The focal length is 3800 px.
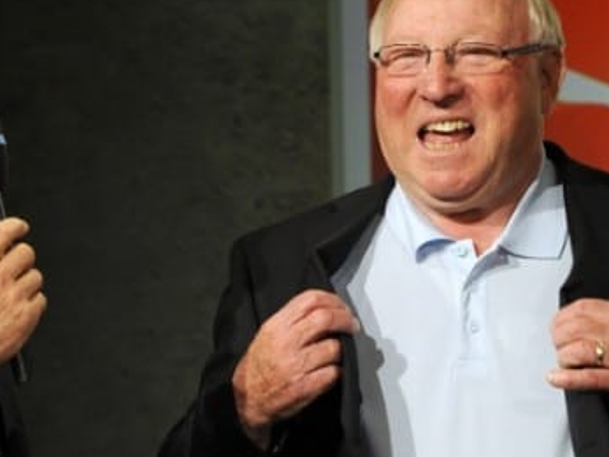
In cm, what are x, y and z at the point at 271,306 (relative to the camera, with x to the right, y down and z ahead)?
(-4, 10, 496)

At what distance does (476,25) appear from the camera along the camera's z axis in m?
4.92

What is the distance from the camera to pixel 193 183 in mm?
7411

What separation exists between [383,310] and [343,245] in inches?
6.2

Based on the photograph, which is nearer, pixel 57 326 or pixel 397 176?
pixel 397 176

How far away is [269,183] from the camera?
728cm

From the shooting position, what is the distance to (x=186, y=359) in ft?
24.3

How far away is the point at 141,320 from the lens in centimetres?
746

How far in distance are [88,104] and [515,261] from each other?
2.82 meters

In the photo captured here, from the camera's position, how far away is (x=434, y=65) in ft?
16.0

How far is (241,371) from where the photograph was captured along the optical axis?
4.60m

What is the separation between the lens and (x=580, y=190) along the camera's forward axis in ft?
16.2

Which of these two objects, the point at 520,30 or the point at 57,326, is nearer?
the point at 520,30

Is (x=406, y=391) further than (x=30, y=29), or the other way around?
(x=30, y=29)

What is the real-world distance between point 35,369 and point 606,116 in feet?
4.71

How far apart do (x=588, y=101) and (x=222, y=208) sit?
0.88 m

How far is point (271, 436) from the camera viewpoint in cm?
469

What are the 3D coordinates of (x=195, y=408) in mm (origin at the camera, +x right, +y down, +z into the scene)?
(-138, 229, 4829)

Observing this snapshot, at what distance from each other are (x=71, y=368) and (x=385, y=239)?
8.67ft

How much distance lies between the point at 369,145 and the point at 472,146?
2274 millimetres

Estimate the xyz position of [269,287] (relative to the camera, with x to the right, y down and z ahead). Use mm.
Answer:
(-46, 77, 4985)
